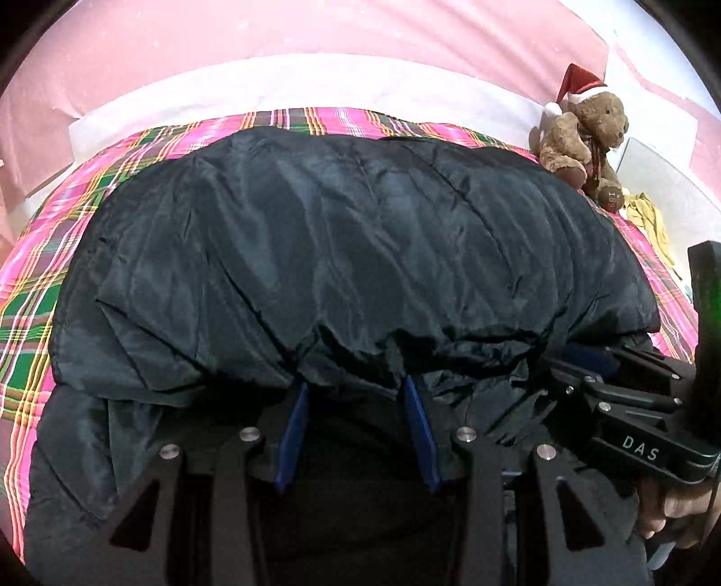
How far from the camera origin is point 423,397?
9.3 centimetres

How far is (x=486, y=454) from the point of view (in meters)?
0.06

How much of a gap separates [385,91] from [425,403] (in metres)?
0.71

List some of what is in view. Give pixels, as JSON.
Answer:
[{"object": "crumpled yellow cloth", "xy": [650, 221]}, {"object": "brown teddy bear", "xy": [586, 135]}]

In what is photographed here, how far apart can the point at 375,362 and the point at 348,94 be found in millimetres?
675

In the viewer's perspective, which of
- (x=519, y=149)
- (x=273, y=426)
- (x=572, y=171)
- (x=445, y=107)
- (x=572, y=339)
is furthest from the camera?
(x=519, y=149)

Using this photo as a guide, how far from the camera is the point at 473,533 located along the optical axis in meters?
0.04

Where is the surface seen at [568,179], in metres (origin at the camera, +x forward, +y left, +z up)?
(0.474, -0.521, 0.319)

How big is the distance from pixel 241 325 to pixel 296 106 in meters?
0.65

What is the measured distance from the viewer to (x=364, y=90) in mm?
516

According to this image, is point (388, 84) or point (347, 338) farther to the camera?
point (388, 84)

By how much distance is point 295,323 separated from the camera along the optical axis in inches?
4.31

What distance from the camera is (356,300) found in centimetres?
11.5

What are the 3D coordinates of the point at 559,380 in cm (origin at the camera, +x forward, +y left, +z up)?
(11.4, -10.7, -3.7)

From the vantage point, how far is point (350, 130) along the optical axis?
0.43 metres

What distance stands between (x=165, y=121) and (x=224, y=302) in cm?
70.5

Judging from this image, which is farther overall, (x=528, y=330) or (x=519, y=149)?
(x=519, y=149)

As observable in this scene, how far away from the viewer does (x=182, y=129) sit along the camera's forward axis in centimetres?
42.1
